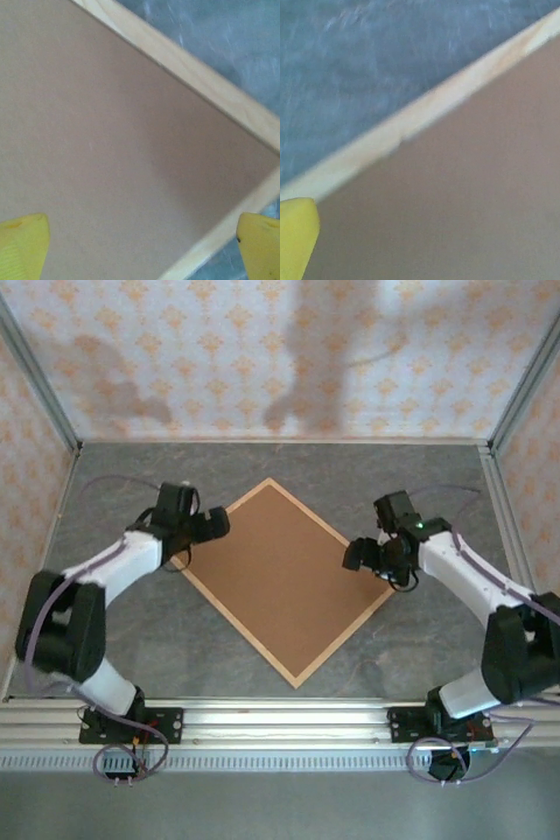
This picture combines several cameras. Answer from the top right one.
In this image, how far are the gripper's fingertips from the board located at (532, 170) (millimeters)? No need to be exact. Answer in JSON.

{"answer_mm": 120}

Which direction and how far sideways to align the fingertips with the wood strip located at (466, 85) (millimeters)? No need to be exact. Answer in JSON. Use signs: + is left.

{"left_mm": -5}

What's the approach-axis offset to the wood strip located at (466, 85) from the fingertips (millimeters)? No need to be exact. Answer in JSON.

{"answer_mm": 117}

